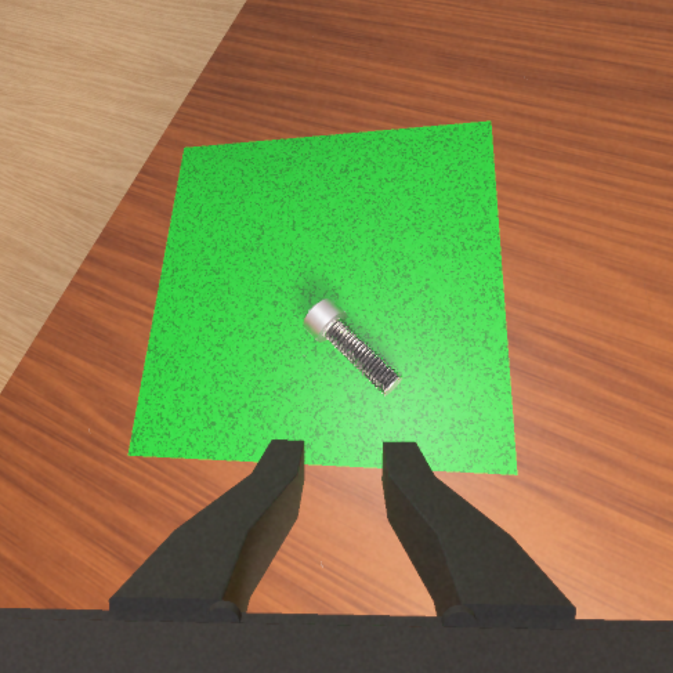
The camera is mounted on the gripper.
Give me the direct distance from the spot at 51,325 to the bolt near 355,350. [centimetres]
28.7
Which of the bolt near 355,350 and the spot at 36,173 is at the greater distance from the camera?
spot at 36,173
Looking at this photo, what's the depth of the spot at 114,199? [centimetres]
128.5
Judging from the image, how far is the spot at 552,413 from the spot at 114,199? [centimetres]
135.4
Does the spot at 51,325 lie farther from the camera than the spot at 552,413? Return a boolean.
True
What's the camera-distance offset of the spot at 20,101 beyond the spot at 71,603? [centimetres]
114.7
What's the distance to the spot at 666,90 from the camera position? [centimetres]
35.2
